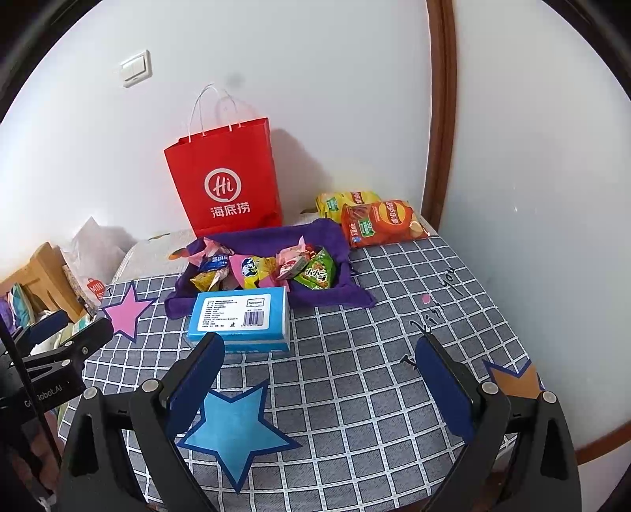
Tell me the distance from the viewpoint to the spot at (305, 165).
a. 99 centimetres
b. 263 centimetres
c. 161 centimetres
d. 61 centimetres
d.
How far are the spot at (356, 264) and the spot at (236, 417) from each other?
a. 36 centimetres
b. 24 centimetres
a.
From where this photo was taken, how far away is the spot at (378, 86)?
a. 49 centimetres
b. 92 centimetres
a.
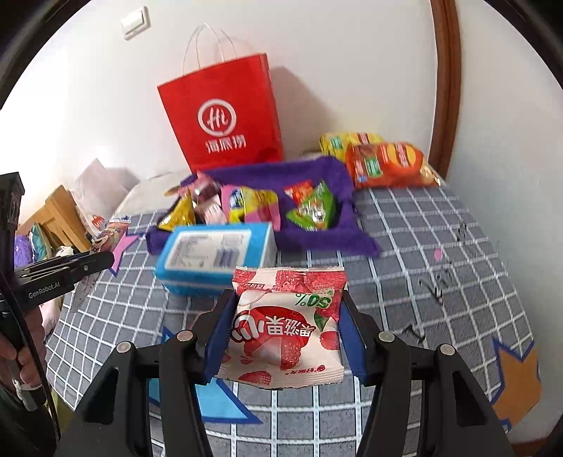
Tell me the distance from the viewpoint to the spot at (166, 262).
a. 26 centimetres
b. 56 centimetres
a.
How far are the spot at (355, 335) and the spot at (201, 219) from each other?
a. 92 centimetres
b. 36 centimetres
c. 57 centimetres
d. 22 centimetres
b.
From where this photo was taken, how far away is the spot at (413, 343)?
a. 19 centimetres
b. 29 centimetres
c. 13 centimetres
d. 44 centimetres
a.
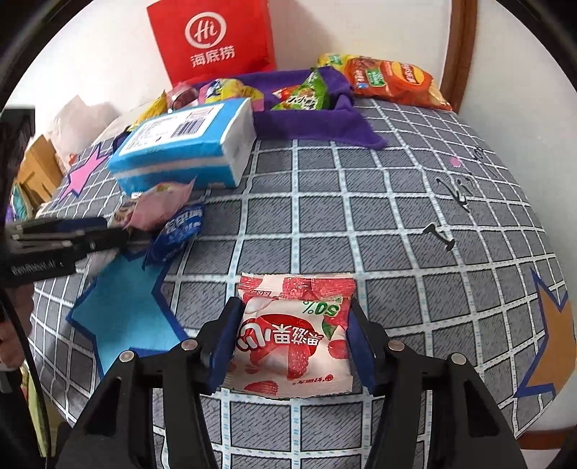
Tell me the distance from the viewpoint to the spot at (251, 146).
a. 3 centimetres
b. 6 centimetres
c. 12 centimetres
d. 23 centimetres
d.
How far are the spot at (426, 80) and the spot at (448, 168) from each other?
a. 23 centimetres
b. 5 centimetres
c. 48 centimetres
d. 11 centimetres
a.
From where this photo was taken, how far away is the spot at (293, 135)?
a. 44 centimetres
b. 23 centimetres
b.
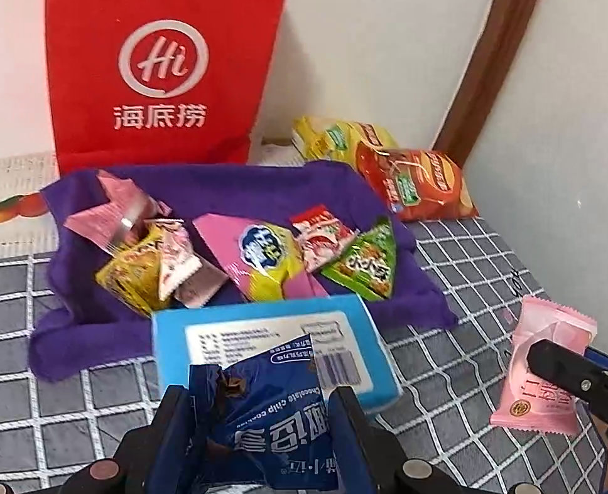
Tell me the distance from the viewpoint to the spot at (130, 263).
a. 58 centimetres
b. 27 centimetres
b.
How far are the spot at (205, 131) and the spot at (423, 388) from each other?
a. 34 centimetres
b. 67 centimetres
a.
From where this photo was taken, how far away is the spot at (205, 131)?
a. 40 centimetres
b. 90 centimetres
c. 60 centimetres
a.
